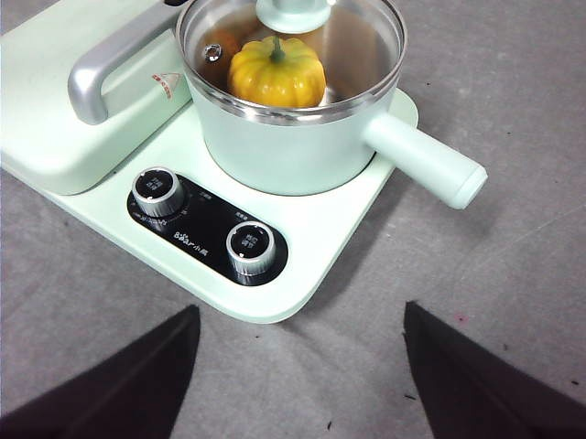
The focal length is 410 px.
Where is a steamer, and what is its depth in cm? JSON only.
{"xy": [285, 145], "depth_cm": 27.4}
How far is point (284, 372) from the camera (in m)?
0.31
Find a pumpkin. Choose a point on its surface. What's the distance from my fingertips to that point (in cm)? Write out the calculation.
Where the fingertips would meet: pixel (303, 317), depth ≈ 12.3 cm
Pumpkin: pixel (276, 73), depth ≈ 32.3 cm
Ahead = object depth − fingertip depth = 32.3 − 12.3 = 20.0 cm
Right of the fingertips ≈ -1.9 cm
Down from the fingertips ≈ -14.3 cm
Distance = √(ahead² + right² + down²) = √(20.0² + (-1.9)² + (-14.3)²) = 24.7 cm
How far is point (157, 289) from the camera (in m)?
0.34
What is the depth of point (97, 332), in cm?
32.0
